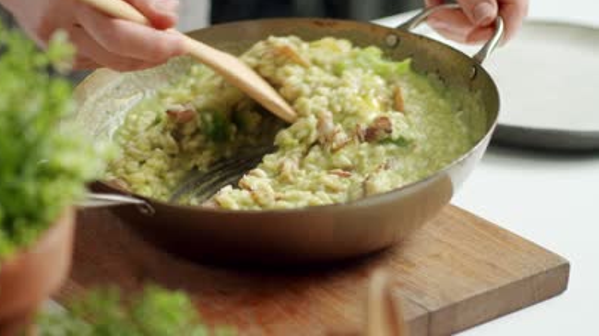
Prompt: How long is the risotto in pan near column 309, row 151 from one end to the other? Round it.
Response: 1 ft

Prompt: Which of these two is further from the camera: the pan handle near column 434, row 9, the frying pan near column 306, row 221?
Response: the pan handle

